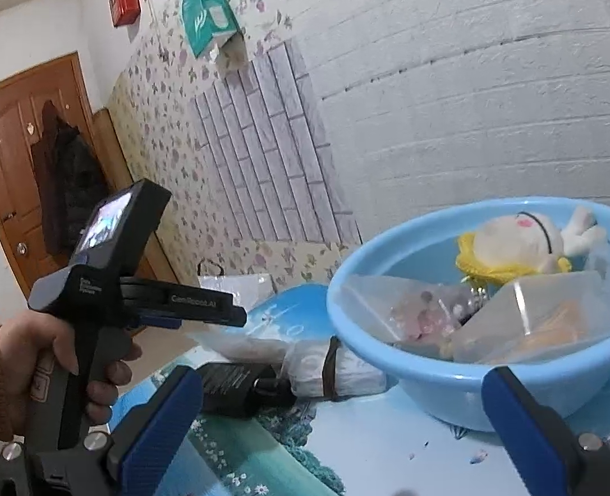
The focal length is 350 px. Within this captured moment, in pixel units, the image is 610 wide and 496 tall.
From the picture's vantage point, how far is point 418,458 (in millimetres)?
183

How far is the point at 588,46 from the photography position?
13.81 inches

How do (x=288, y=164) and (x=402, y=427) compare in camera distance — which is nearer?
(x=402, y=427)

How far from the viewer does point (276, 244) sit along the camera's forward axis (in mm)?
1215

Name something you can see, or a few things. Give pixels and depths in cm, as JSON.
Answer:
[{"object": "plush doll", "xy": [521, 243], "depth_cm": 21.7}]

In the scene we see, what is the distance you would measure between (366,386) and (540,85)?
1.883ft

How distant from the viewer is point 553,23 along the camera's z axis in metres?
0.376

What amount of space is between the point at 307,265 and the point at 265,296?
280 mm

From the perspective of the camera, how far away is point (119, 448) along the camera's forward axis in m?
0.063

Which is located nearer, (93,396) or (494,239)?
(93,396)

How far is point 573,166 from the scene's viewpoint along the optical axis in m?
0.470

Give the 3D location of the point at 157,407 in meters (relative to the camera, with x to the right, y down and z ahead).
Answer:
(-0.041, 0.042, 0.080)

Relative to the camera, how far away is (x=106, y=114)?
1894mm

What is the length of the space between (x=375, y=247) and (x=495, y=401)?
0.221 meters

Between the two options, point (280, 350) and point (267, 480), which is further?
point (280, 350)

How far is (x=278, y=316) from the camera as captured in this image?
0.454 meters

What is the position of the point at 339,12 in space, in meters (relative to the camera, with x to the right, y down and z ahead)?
(0.062, -0.539, 0.650)

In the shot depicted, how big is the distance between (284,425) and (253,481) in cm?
5.8
